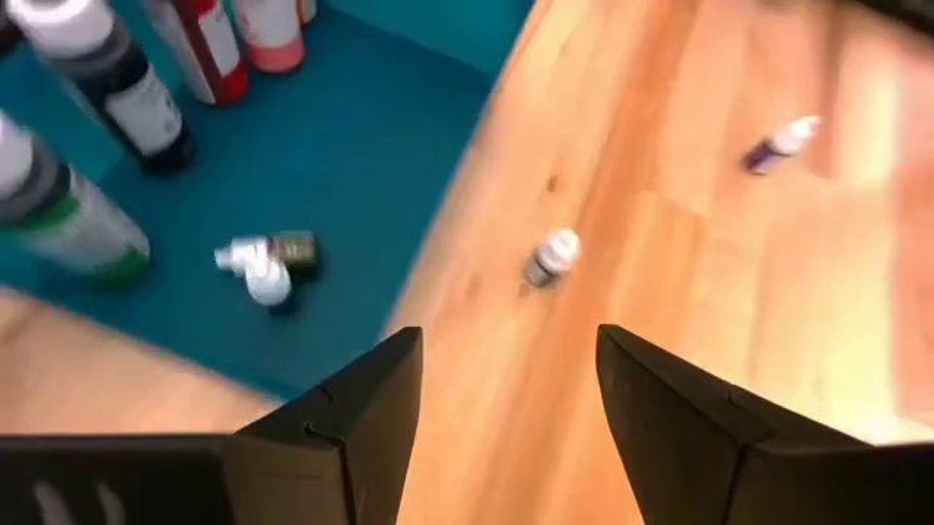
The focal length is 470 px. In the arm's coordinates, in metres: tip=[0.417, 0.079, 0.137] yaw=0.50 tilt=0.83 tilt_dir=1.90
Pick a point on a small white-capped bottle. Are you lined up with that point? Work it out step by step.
Small white-capped bottle: at (552, 260)
Spot straight below the gripper: (442, 431)
Offset right in the picture: about 0.050 m
Offset up in the picture: about 0.080 m
Picture right, in the arm's axes = (cos(yaw), sin(yaw)) = (cos(0.50), sin(0.50)) = (0.878, 0.479)
Picture up, in the arm's axes = (-sin(yaw), cos(yaw)) = (-0.479, 0.878)
Move = offset right * picture right + offset up * picture up = 0.050 * (0.878, 0.479) + 0.080 * (-0.479, 0.878) = (0.006, 0.094) m
Target = tip + move = (0.417, 0.079) + (0.006, 0.094) = (0.423, 0.173) m
Distance to move = sqrt(0.006^2 + 0.094^2) = 0.094 m
Lined up (within 0.02 m)? 0.094 >= 0.02, so no
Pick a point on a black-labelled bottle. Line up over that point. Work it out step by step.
Black-labelled bottle: at (76, 31)
Spot straight below the gripper: (442, 431)
Offset right in the picture: about -0.153 m
Offset up in the picture: about 0.125 m
Picture right, in the arm's axes = (cos(yaw), sin(yaw)) = (cos(0.50), sin(0.50)) = (0.878, 0.479)
Picture up, in the arm's axes = (-sin(yaw), cos(yaw)) = (-0.479, 0.878)
Move = offset right * picture right + offset up * picture up = -0.153 * (0.878, 0.479) + 0.125 * (-0.479, 0.878) = (-0.194, 0.036) m
Target = tip + move = (0.417, 0.079) + (-0.194, 0.036) = (0.223, 0.115) m
Distance to move = sqrt((-0.194)^2 + 0.036^2) = 0.197 m
Lined up to begin with (within 0.02 m)? 0.197 >= 0.02, so no
